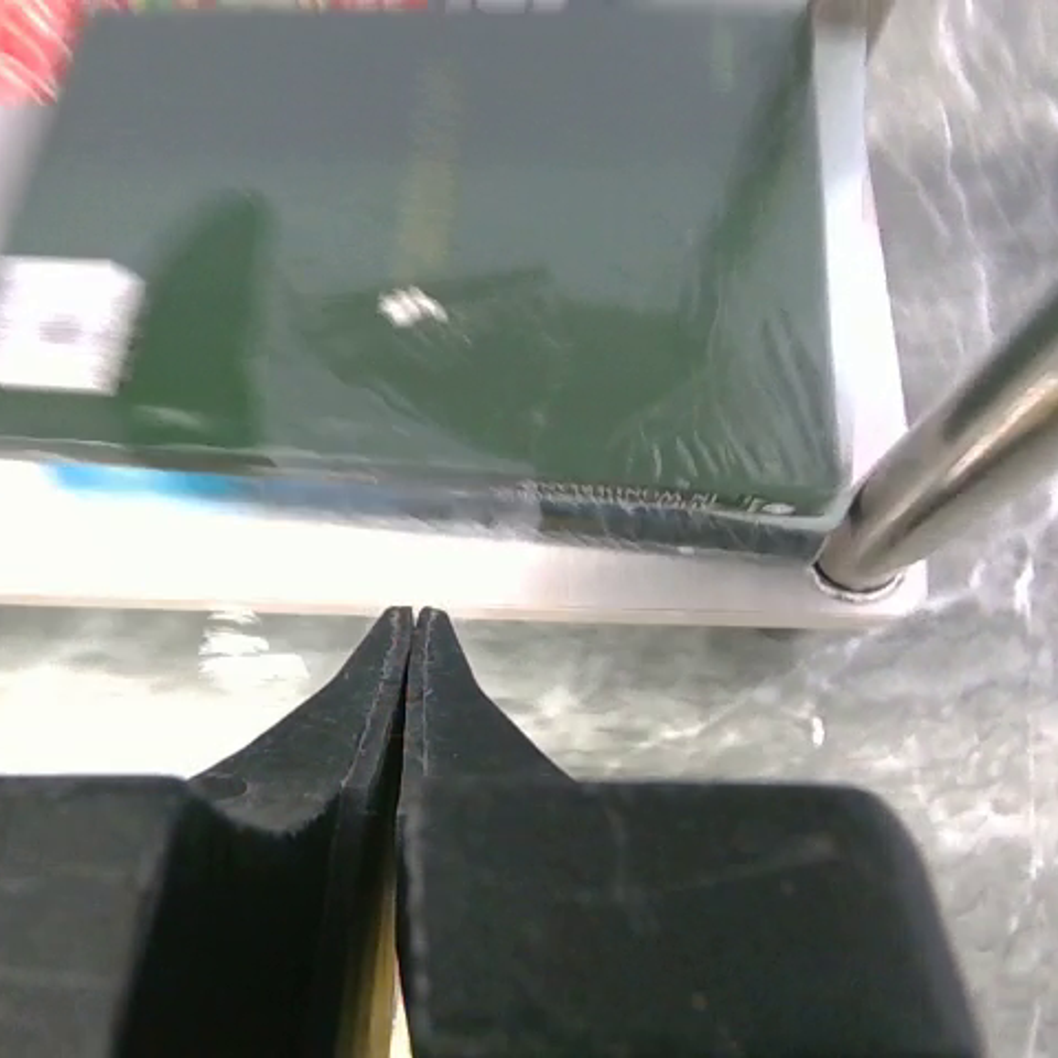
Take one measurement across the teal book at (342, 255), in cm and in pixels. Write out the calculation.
True span ≈ 20.9 cm
Edge pixels: (2, 237), (825, 282)
Span in pixels = sqrt((825 - 2)^2 + (282 - 237)^2) = 824 px
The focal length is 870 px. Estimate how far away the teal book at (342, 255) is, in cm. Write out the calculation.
Distance = focal length * true span / span in pixels = 870 * 20.9 / 824 = 22.1 cm
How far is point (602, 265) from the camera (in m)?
0.21
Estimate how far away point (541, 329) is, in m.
0.21
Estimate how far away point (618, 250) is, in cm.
21.3
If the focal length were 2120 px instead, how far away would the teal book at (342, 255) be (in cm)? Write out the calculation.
Distance = focal length * true span / span in pixels = 2120 * 20.9 / 824 = 53.8 cm
